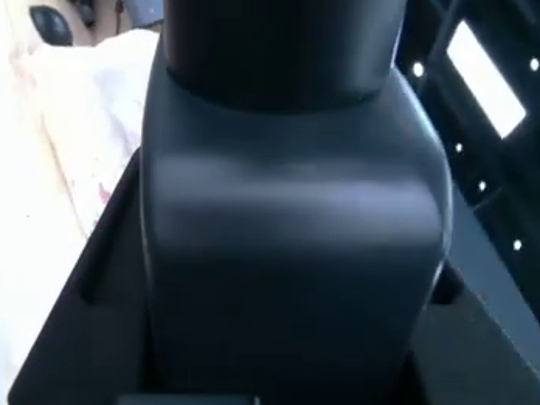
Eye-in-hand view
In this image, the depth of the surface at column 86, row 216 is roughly 493 millimeters.
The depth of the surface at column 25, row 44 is 562 millimeters.
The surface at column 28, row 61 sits 514 millimeters from the camera.
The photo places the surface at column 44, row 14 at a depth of 634 millimeters.
